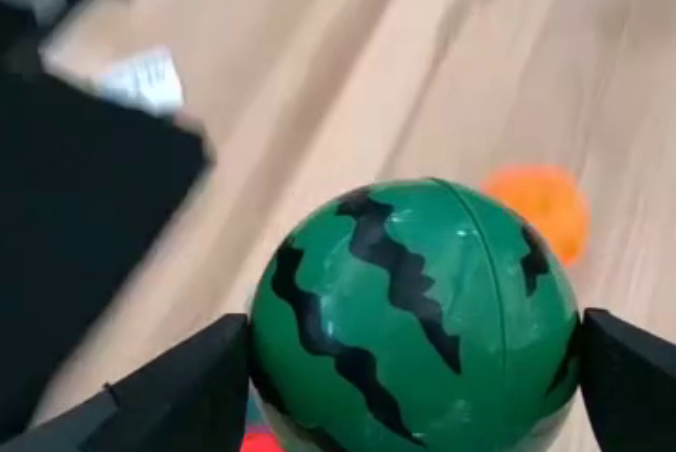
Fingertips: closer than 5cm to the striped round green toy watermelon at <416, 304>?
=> Yes
